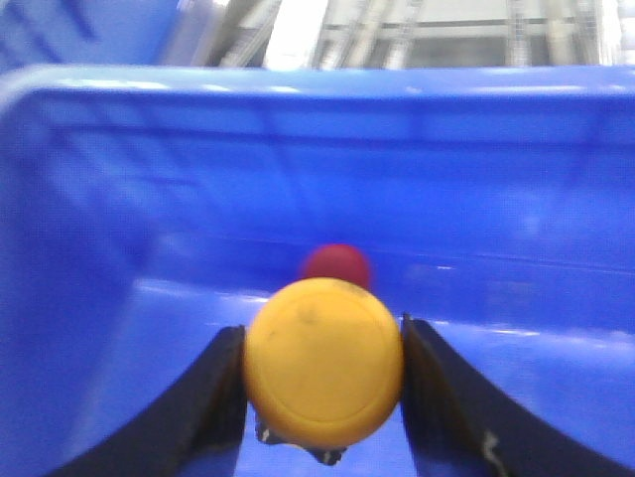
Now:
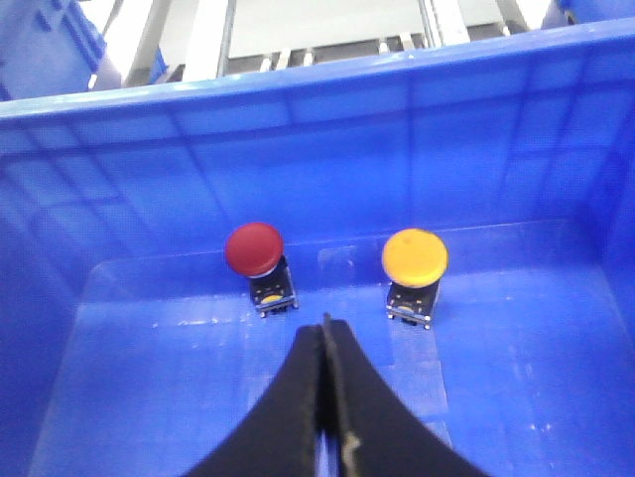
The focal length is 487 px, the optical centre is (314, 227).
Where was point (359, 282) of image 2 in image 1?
[453, 316]
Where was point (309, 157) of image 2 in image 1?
[426, 176]
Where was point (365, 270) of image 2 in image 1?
[465, 301]
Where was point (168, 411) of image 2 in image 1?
hidden
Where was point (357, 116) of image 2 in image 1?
[508, 143]
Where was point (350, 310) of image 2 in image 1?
hidden
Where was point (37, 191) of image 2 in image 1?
[101, 162]
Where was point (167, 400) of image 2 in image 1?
hidden
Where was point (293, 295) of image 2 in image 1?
hidden
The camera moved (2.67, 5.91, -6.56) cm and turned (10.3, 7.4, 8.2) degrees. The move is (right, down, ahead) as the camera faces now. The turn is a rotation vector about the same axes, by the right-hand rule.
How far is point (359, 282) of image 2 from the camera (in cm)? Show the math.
Match in image 1: (453, 316)
Lens distortion: small
With the camera's turn undone = (453, 316) rotated by (-10.3, -7.4, -8.2) degrees = (410, 389)
Shift in y = 389 − 282 = 107 px
Pixels from centre = 389 − 227 = 162 px
Depth = (focal length × move down − pixels from centre × move ahead) / shift = (487 × 5.91 − 162 × (-6.56)) / 107 = (2878.17 − (-1062.72)) / 107 = 3940.89 / 107 = 36.8 cm
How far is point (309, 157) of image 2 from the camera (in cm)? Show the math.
Match in image 1: (426, 176)
Lens distortion: small
With the camera's turn undone = (426, 176) rotated by (-10.3, -7.4, -8.2) degrees = (359, 253)
Shift in y = 253 − 157 = 96 px
Pixels from centre = 253 − 227 = 26 px
Depth = (focal length × move down − pixels from centre × move ahead) / shift = (487 × 5.91 − 26 × (-6.56)) / 96 = (2878.17 − (-170.56)) / 96 = 3048.73 / 96 = 31.8 cm
